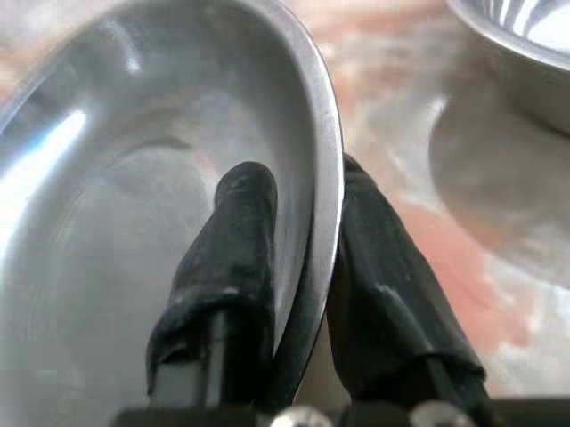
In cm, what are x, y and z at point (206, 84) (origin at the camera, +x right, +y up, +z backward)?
(-3.1, 4.9, -14.1)

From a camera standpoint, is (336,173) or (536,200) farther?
(536,200)

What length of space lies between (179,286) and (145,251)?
3.03 inches

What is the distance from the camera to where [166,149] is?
150 millimetres

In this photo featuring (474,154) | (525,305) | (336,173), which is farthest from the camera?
(474,154)

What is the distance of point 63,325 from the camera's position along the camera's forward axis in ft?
0.457

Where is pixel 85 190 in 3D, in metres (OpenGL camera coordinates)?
(-0.094, 0.008, -0.168)

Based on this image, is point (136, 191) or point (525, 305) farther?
point (136, 191)

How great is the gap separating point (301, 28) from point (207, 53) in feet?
0.191

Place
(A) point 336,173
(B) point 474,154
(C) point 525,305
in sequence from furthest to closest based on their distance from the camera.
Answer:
(B) point 474,154, (C) point 525,305, (A) point 336,173

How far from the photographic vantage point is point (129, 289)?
130 millimetres

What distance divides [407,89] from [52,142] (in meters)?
0.169

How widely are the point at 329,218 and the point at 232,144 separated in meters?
0.072

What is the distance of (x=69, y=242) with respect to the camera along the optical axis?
0.523 ft

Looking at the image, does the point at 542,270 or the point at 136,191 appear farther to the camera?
the point at 136,191

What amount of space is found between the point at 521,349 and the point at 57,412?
14.2cm

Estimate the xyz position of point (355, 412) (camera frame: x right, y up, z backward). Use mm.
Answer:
(12, -36, -63)

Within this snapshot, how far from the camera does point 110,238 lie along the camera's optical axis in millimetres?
147

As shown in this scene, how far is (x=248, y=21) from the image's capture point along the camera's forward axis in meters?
0.108

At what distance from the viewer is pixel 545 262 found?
3.99 inches

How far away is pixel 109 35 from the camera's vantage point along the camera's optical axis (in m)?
0.158

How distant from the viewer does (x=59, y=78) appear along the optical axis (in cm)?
17.0
